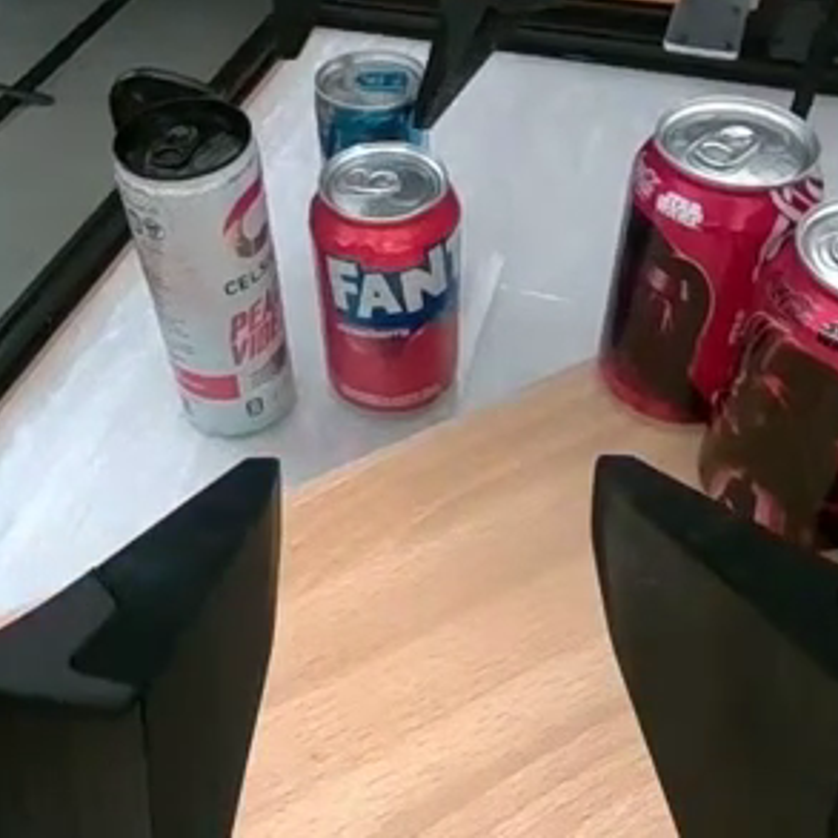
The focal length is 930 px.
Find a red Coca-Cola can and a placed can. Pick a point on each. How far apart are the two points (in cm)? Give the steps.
Red Coca-Cola can: at (727, 161), depth ≈ 31.3 cm
Placed can: at (384, 204), depth ≈ 37.9 cm
Gap across the image ≈ 11.4 cm
Depth gap = 37.9 - 31.3 = 6.6 cm
Straight-line distance = √(gap across the image² + depth gap²) = √(11.4² + 6.6²) = 13.2 cm
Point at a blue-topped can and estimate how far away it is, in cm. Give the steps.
Location: (367, 84)
Opposite edges: (316, 105), (413, 105)
Size in pixels = 413 - 316 = 97 px
Real size ≈ 4.4 cm
Depth = focal length · real size / size in pixels = 930 · 4.4 / 97 = 42.2 cm
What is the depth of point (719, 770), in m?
0.076
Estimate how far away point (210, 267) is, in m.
0.371
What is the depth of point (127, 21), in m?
2.673
